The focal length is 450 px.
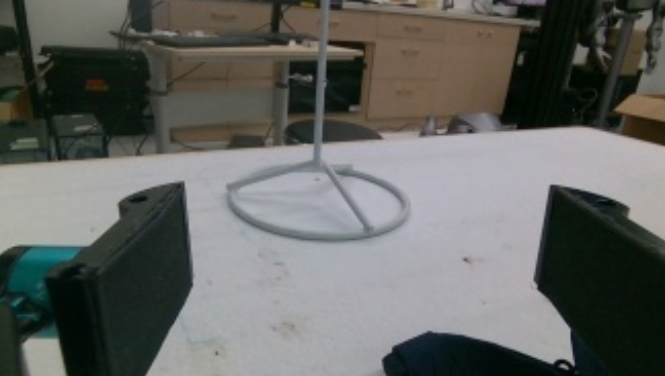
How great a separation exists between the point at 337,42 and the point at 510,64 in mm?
1577

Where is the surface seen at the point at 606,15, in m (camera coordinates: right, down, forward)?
(1.864, -1.174, 3.058)

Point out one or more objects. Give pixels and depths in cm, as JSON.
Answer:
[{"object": "strap", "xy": [475, 372], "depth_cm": 17.9}]

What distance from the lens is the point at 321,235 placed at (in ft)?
0.945

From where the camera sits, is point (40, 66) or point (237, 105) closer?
point (237, 105)

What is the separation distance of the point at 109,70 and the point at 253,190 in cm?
251.5

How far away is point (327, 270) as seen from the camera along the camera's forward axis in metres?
0.255

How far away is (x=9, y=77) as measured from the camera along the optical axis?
2.484 m

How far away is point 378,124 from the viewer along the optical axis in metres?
3.218

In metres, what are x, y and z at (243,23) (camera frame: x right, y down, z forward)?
(-0.508, -0.933, 2.513)

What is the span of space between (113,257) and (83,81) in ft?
9.246

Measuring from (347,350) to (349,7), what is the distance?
287.3 centimetres

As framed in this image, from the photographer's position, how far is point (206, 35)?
1631 mm

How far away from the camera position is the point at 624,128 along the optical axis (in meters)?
2.121

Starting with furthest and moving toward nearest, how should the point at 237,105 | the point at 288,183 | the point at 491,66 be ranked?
1. the point at 491,66
2. the point at 237,105
3. the point at 288,183

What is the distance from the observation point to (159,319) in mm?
81

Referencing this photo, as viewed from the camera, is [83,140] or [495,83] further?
[495,83]

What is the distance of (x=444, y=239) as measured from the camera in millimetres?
304
